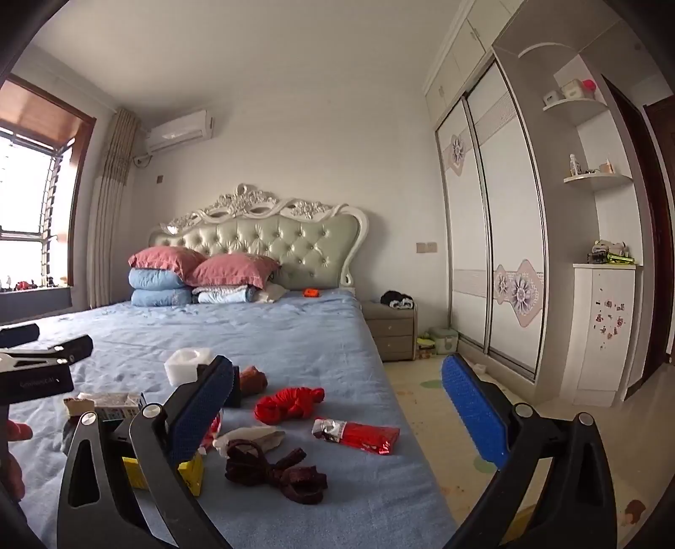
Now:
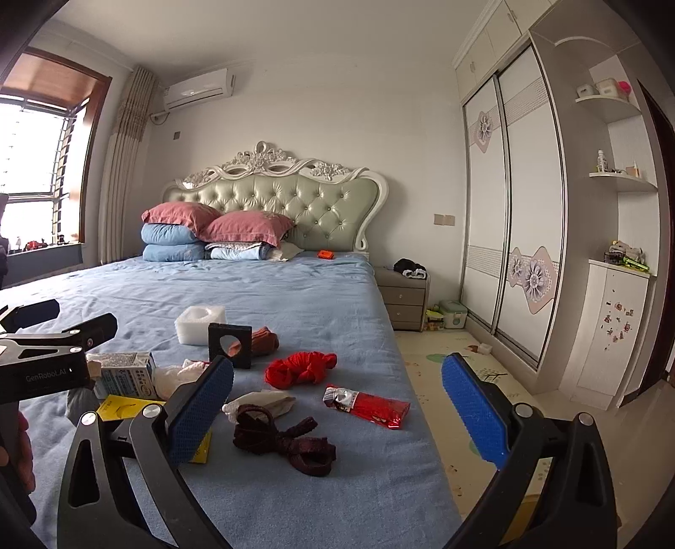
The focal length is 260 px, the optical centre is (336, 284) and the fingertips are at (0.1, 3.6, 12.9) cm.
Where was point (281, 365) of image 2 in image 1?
[269, 402]
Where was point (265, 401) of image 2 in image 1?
[255, 435]
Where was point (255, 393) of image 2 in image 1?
[244, 429]
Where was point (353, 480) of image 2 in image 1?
[346, 505]
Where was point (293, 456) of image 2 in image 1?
[285, 487]
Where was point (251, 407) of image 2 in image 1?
[240, 441]
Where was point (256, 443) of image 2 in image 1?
[248, 475]
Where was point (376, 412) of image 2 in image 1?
[366, 440]
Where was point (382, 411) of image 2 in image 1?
[372, 439]
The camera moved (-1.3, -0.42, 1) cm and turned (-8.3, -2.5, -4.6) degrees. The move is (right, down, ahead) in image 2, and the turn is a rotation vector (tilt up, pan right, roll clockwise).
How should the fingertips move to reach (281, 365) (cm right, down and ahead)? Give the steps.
In image 1: (269, 402)
Lens distortion: too large to triangulate
Depth by eye ≈ 33.7 cm
Right of the camera ≈ -7.5 cm
Down from the camera ≈ 11.1 cm
From the fingertips = (right, down, depth) − fingertips = (-7.5, 11.1, 33.7) − (0.1, 3.6, 12.9) = (-7.6, 7.5, 20.8) cm
Would the fingertips close on that exact spot? no
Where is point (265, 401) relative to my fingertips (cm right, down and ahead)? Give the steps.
In image 1: (255, 435)
Lens distortion: too large to triangulate
Depth by eye ≈ 25.0 cm
Right of the camera ≈ -7.5 cm
Down from the camera ≈ 12.5 cm
From the fingertips = (right, down, depth) − fingertips = (-7.5, 12.5, 25.0) − (0.1, 3.6, 12.9) = (-7.6, 8.9, 12.1) cm
Would the fingertips close on that exact spot? no
